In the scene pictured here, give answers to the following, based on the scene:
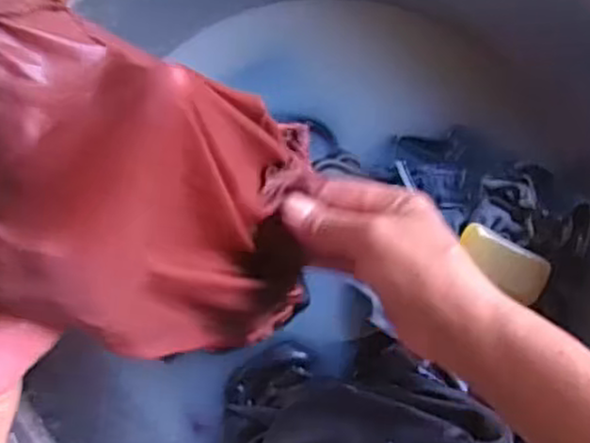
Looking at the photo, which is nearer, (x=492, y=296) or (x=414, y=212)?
(x=492, y=296)

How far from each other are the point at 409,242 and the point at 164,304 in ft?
0.411

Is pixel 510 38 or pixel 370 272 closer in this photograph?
pixel 370 272

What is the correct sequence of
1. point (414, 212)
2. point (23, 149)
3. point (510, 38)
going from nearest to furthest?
point (23, 149), point (414, 212), point (510, 38)

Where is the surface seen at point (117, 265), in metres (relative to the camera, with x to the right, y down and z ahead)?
(-0.068, 0.017, 0.281)

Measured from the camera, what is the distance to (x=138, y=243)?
0.288 meters

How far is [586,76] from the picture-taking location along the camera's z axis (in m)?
0.678

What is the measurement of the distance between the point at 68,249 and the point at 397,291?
0.559ft

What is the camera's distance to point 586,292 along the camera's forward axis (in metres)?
0.713

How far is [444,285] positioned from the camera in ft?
1.175

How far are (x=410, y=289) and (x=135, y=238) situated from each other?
0.146 meters

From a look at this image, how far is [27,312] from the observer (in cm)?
29.3

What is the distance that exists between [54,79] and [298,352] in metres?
0.497

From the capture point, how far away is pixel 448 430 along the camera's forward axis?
58.5cm

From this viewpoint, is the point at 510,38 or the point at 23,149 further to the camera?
the point at 510,38

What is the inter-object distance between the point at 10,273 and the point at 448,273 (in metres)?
0.202

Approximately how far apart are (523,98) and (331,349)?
1.044 feet

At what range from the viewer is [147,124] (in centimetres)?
26.3

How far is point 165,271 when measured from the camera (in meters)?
0.321

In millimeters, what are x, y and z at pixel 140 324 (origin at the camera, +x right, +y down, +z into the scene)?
(-68, 45, 324)

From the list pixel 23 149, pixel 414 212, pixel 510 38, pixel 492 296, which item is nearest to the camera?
pixel 23 149

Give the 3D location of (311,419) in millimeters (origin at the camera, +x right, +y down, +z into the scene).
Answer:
(15, 174, 638)

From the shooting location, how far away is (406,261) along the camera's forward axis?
365 millimetres
